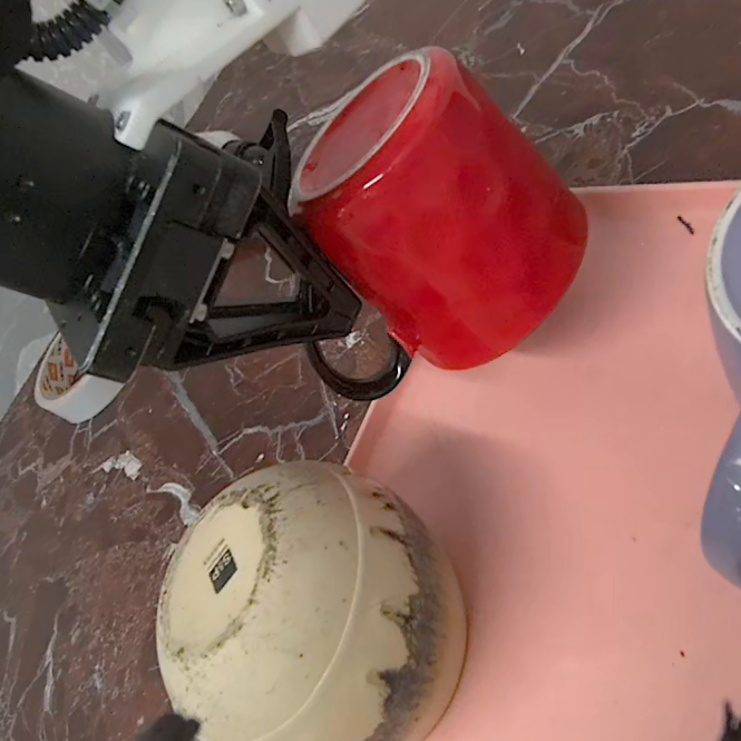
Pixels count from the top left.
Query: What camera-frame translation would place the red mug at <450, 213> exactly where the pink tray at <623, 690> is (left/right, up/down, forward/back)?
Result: Right by 5.7 cm / down by 14.8 cm / back by 1.0 cm.
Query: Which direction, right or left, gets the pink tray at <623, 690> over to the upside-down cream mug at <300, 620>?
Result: Left.
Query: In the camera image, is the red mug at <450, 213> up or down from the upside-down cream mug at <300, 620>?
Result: Up.
